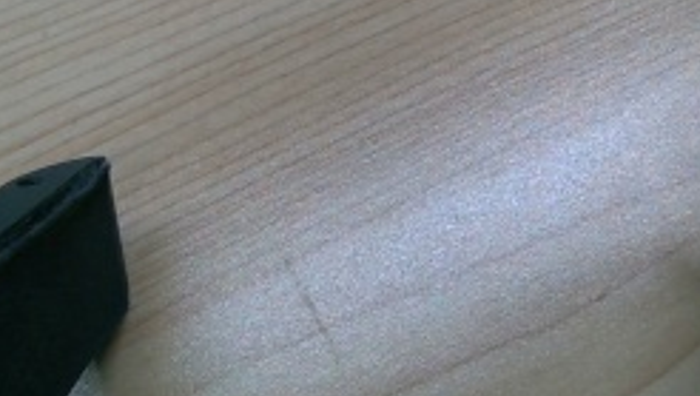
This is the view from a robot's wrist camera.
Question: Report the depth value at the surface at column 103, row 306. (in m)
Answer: 0.083

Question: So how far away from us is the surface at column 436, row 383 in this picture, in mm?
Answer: 92

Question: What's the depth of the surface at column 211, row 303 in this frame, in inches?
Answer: 3.9

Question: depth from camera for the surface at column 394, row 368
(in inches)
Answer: 3.7

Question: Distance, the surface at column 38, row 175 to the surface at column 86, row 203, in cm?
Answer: 0.8

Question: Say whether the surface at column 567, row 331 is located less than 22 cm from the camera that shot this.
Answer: Yep

